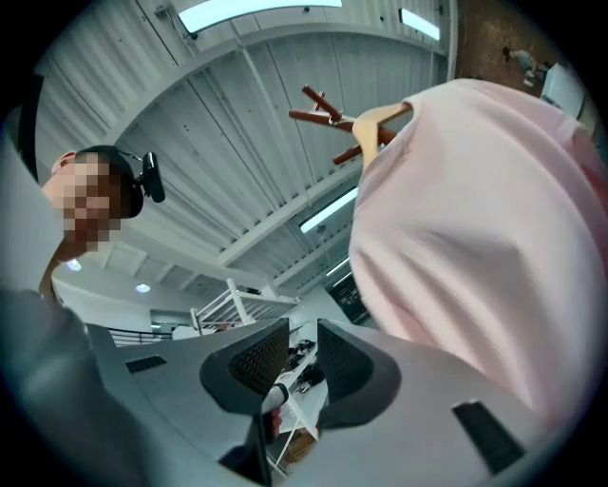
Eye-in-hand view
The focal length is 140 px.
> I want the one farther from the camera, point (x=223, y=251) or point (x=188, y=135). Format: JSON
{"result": "point (x=223, y=251)"}
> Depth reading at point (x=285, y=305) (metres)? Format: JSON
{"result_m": 2.31}
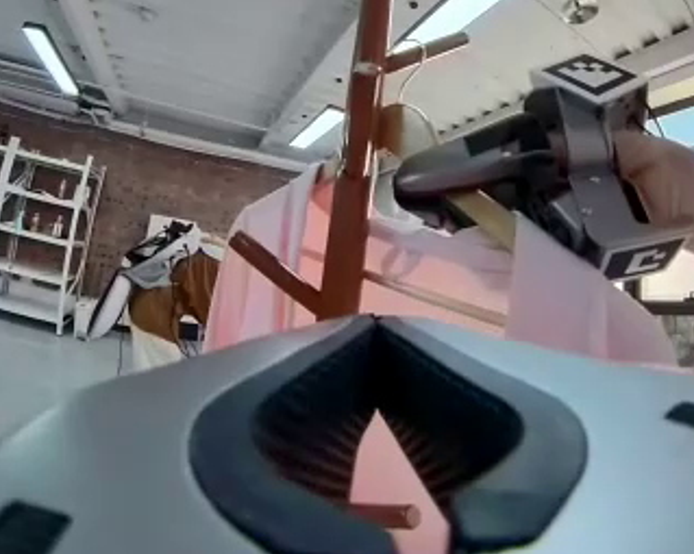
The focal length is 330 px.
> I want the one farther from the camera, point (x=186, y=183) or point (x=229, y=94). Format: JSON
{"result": "point (x=186, y=183)"}
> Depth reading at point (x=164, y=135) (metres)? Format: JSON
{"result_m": 3.58}
